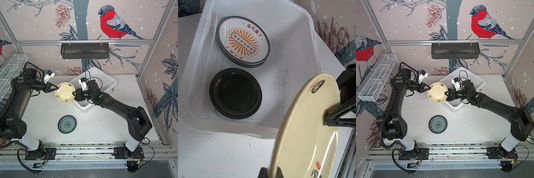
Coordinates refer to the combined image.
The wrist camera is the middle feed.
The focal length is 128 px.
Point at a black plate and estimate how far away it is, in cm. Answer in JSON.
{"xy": [235, 93], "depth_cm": 37.9}
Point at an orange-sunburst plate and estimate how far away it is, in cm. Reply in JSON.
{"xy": [243, 41], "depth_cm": 43.8}
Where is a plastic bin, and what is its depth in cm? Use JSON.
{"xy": [285, 15], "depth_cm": 45.2}
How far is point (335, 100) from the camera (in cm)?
16.8
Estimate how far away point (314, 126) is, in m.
0.156
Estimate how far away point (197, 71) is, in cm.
22.6
